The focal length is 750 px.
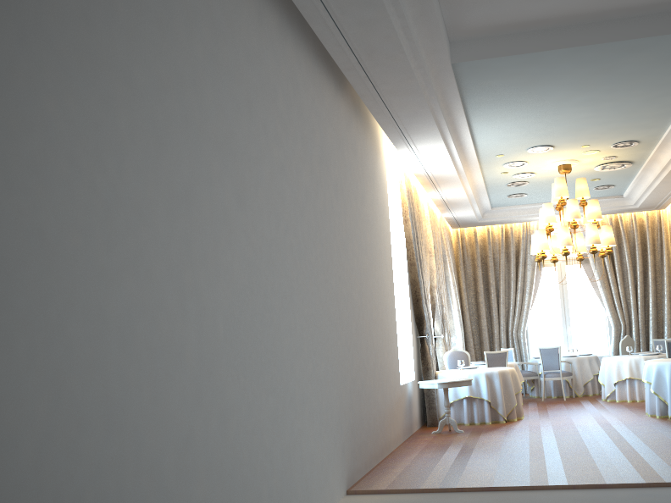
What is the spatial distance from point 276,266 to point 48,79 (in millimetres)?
2790

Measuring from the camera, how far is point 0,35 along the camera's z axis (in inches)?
111

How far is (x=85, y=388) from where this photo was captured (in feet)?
10.3

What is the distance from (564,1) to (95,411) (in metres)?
6.06

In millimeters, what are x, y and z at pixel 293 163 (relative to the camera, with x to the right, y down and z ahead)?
(-349, -734, 6323)

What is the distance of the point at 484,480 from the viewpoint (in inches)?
279

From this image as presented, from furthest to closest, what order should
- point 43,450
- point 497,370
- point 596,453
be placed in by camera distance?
point 497,370
point 596,453
point 43,450

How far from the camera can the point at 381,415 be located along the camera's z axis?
29.5 feet

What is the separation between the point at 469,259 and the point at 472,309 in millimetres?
1227

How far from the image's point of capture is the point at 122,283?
3.49m

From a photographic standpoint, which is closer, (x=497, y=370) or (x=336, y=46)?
(x=336, y=46)

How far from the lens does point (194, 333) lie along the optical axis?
13.7ft

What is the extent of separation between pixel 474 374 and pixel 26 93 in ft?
32.5

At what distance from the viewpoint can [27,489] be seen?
2736mm

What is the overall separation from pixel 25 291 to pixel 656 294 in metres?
16.7

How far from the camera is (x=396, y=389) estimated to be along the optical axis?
10.1m

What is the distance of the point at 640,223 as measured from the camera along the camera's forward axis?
684 inches

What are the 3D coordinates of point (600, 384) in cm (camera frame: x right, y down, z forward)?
(566, 285, 1578)

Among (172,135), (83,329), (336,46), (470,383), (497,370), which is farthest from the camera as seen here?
(497,370)

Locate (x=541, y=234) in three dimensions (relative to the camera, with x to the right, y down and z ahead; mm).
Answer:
(3510, -281, 12627)

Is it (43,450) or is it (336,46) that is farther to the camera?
(336,46)

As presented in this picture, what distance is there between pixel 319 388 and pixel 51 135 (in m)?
3.94

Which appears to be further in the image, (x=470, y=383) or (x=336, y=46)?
(x=470, y=383)
